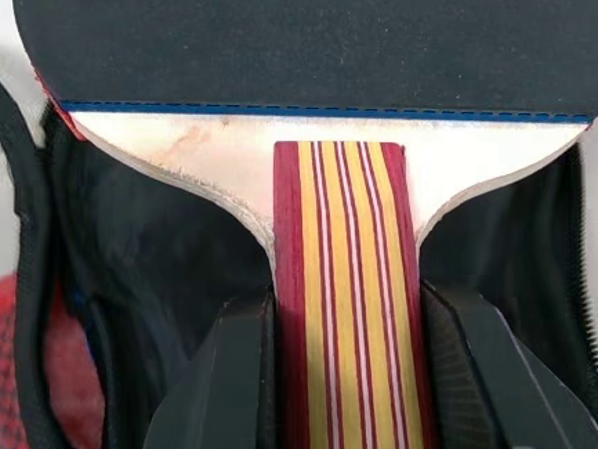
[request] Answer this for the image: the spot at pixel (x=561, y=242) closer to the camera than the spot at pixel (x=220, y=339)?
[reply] No.
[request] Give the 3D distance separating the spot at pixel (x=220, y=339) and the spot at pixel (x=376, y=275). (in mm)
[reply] 31
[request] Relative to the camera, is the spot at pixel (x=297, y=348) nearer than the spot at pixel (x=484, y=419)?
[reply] No.
